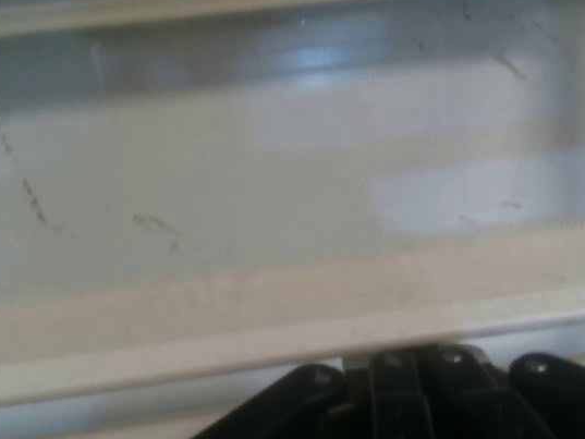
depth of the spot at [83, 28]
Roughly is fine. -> 38 cm or so.
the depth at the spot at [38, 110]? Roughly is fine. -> It's roughly 36 cm from the lens.
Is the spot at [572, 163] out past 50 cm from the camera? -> no
